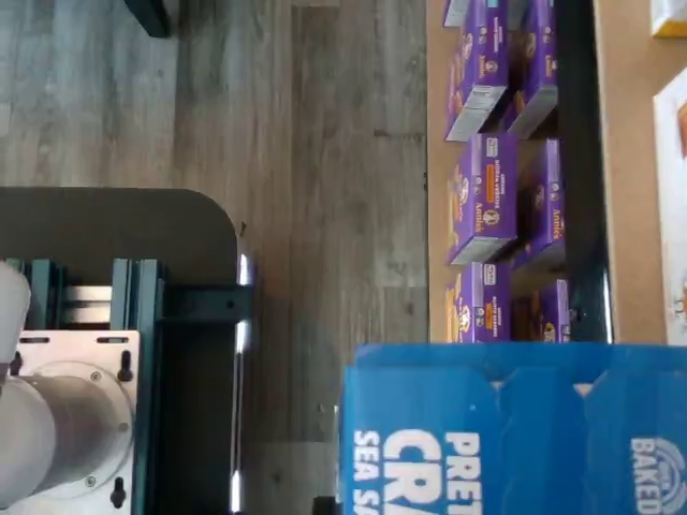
Query: Estimate the distance between the camera and the surface at (433, 274).
(A) 207.3 cm
(B) 427.2 cm
(C) 100.6 cm
Result: C
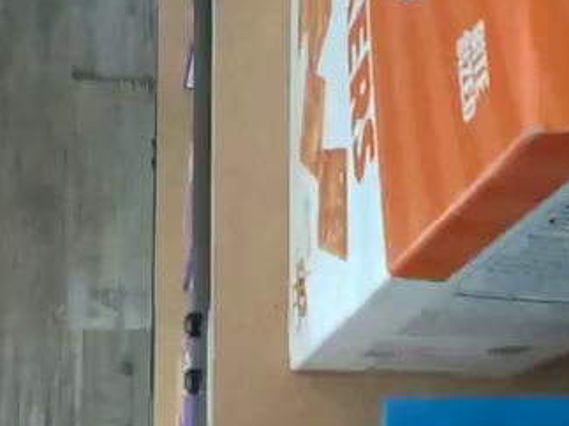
Query: Estimate the distance between the camera and the surface at (120, 328).
(A) 166.4 cm
(B) 104.7 cm
Result: B
